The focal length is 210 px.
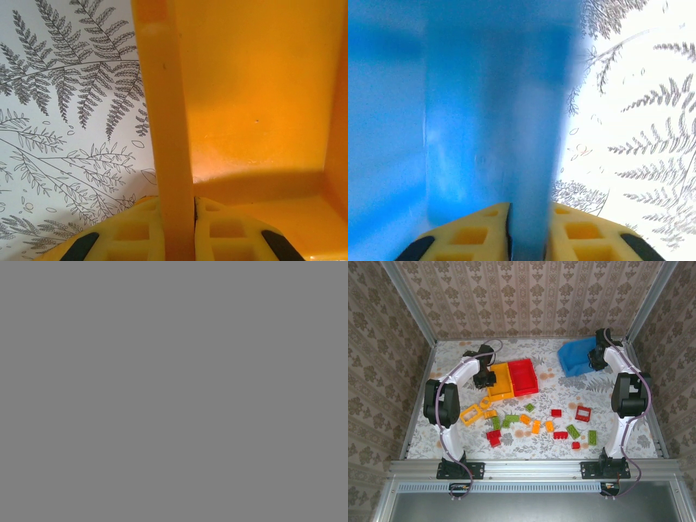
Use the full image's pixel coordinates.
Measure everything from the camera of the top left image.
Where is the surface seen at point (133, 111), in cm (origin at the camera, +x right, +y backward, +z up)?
(-2.8, -14.0, 1.3)

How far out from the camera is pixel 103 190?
6.27 inches

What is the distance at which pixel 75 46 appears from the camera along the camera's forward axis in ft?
0.416

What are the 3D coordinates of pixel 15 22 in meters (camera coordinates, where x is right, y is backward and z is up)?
(-0.093, -0.122, 0.063)

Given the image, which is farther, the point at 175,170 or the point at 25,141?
the point at 25,141

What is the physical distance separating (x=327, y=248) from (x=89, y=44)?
186 millimetres

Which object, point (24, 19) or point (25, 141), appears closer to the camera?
point (24, 19)

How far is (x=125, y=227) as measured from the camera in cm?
6.8

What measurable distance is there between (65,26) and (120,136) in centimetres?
7.4

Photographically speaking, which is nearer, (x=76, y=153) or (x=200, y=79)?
(x=200, y=79)

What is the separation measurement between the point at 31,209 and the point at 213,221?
16.0cm

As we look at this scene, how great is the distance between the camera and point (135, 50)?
0.128 metres

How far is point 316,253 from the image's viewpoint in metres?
0.122

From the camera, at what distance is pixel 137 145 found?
148 mm

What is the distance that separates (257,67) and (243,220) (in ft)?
0.307

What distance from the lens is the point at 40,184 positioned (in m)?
0.157

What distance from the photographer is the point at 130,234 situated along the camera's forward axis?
0.230ft

